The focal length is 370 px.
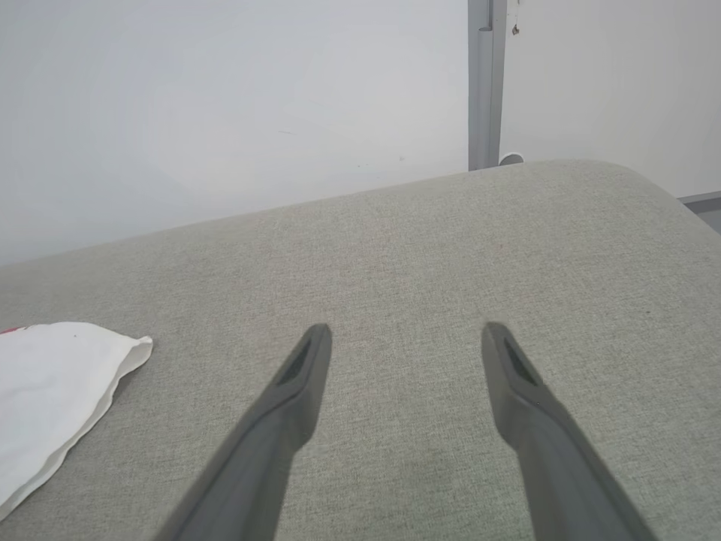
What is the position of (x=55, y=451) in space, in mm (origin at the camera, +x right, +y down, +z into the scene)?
(-181, 108, 231)

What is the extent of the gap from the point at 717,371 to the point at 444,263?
0.585 ft

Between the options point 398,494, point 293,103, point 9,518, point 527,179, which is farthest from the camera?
point 293,103

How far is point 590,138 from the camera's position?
595 mm

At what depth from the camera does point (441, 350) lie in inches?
8.92

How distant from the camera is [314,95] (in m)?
0.48

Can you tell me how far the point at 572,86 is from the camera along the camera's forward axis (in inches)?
21.16

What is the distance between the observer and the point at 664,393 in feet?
0.60

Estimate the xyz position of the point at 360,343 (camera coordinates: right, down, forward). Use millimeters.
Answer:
(1, 47, 242)

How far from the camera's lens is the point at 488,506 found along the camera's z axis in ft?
0.54

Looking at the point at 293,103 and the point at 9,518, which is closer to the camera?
the point at 9,518

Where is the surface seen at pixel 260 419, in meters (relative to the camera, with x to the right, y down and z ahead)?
(-0.020, 0.030, 0.076)

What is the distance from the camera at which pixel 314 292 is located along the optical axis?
0.28 metres

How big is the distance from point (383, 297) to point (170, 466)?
16.0 cm

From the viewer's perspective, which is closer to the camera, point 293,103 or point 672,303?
point 672,303

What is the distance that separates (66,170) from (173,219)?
0.460 feet

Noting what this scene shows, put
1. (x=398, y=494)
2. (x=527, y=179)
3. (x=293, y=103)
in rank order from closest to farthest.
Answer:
1. (x=398, y=494)
2. (x=527, y=179)
3. (x=293, y=103)

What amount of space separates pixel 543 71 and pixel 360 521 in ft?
1.99

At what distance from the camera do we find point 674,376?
18.8 cm

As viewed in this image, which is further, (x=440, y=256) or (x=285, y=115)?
(x=285, y=115)

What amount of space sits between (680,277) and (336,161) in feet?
1.42

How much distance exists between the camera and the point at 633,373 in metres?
0.19

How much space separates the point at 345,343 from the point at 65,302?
10.40 inches
